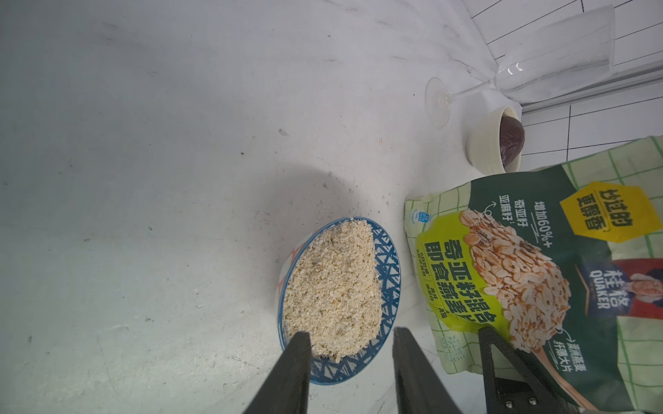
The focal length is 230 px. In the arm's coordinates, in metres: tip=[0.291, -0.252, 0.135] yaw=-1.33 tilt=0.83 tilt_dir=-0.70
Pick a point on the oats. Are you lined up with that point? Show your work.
Oats: pixel (334, 287)
Spot straight below the gripper: (242, 273)
Offset right in the image ≈ 0.046 m
Offset up in the image ≈ -0.006 m
Image right, in the arm's axes = (cos(yaw), sin(yaw)) = (cos(-1.33), sin(-1.33)) = (0.238, -0.971)
Image up, in the arm's axes = (-sin(yaw), cos(yaw)) = (0.971, 0.238)
Move = offset right × image right + offset up × image up = 0.046 × (0.238, -0.971) + (-0.006) × (0.971, 0.238) = (0.005, -0.046) m
Goal = tip + move = (0.291, -0.252) + (0.005, -0.046) = (0.296, -0.298) m
Distance to move = √(0.005² + (-0.046)²) = 0.046 m
Lined up (within 0.02 m)? 0.046 ≥ 0.02, so no
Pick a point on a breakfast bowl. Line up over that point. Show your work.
Breakfast bowl: pixel (388, 272)
Spot straight below the gripper: (242, 273)
Offset right in the image ≈ 0.117 m
Offset up in the image ≈ -0.010 m
Image right, in the arm's axes = (cos(yaw), sin(yaw)) = (cos(-1.33), sin(-1.33)) = (0.238, -0.971)
Image up, in the arm's axes = (-sin(yaw), cos(yaw)) = (0.971, 0.238)
Move = offset right × image right + offset up × image up = 0.117 × (0.238, -0.971) + (-0.010) × (0.971, 0.238) = (0.018, -0.116) m
Goal = tip + move = (0.291, -0.252) + (0.018, -0.116) = (0.309, -0.368) m
Distance to move = √(0.018² + (-0.116)²) = 0.117 m
Lined up before the move (within 0.02 m)? 0.117 ≥ 0.02, so no
